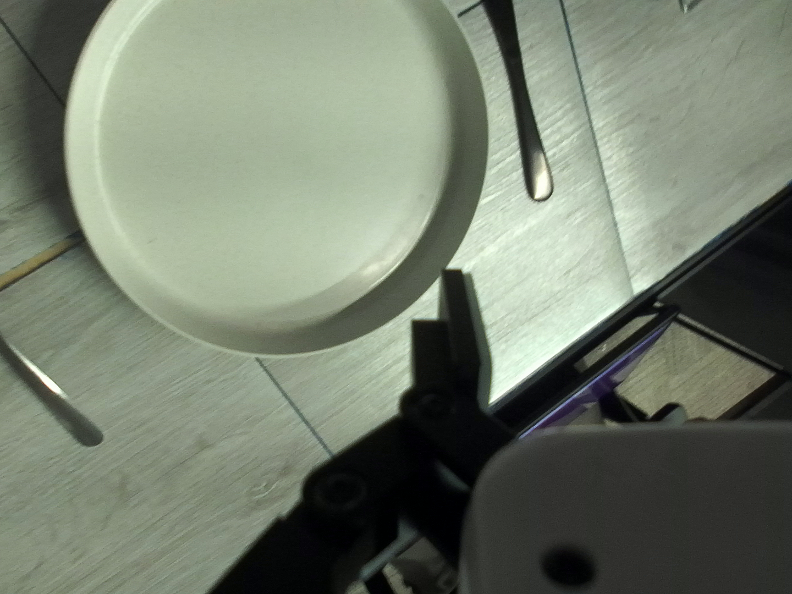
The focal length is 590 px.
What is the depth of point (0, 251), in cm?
31.6
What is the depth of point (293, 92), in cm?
35.0
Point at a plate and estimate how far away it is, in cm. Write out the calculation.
Pixel: (276, 118)
Opposite edges: (68, 177), (483, 177)
Apparent size = 483 − 68 = 415 px
Real size ≈ 24.7 cm
Distance = focal length × real size / apparent size = 590 × 24.7 / 415 = 35.1 cm
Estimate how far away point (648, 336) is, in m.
0.56
